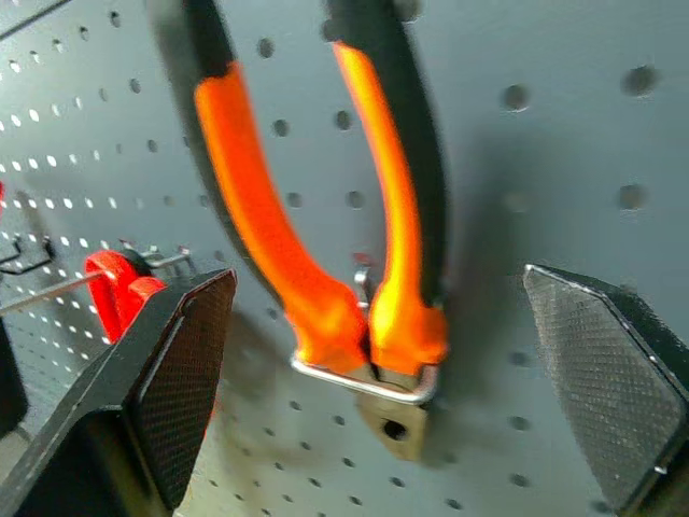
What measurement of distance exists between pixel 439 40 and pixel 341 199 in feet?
0.18

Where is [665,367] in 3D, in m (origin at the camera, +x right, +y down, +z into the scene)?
(0.047, 0.017, 0.061)

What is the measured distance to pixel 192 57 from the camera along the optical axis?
7.8cm

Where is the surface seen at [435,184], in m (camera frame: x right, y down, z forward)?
(0.020, -0.014, 0.089)

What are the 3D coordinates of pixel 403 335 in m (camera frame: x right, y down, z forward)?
(0.016, 0.021, 0.109)

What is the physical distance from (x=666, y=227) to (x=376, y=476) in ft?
0.49

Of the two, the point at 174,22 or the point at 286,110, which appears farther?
the point at 286,110

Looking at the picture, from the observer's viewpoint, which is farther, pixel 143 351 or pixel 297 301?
pixel 297 301

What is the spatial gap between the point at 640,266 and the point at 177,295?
108mm

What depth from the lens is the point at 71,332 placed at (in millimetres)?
309

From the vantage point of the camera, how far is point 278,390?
19.9 cm

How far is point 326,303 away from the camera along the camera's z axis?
0.11m

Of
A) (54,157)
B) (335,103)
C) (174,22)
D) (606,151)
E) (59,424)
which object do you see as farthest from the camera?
(54,157)

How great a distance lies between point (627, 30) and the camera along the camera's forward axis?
89 millimetres

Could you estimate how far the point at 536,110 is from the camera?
0.336 feet

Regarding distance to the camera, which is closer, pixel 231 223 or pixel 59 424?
pixel 59 424

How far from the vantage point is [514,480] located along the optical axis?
14.9 centimetres

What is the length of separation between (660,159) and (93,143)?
0.22 metres

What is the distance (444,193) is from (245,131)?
0.143ft

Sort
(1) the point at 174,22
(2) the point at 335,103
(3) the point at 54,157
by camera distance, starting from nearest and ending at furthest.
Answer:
(1) the point at 174,22 < (2) the point at 335,103 < (3) the point at 54,157

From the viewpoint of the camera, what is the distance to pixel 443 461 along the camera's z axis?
16.3cm

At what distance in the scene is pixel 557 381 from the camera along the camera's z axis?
89 millimetres

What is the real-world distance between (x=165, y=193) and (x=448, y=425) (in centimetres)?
15.1
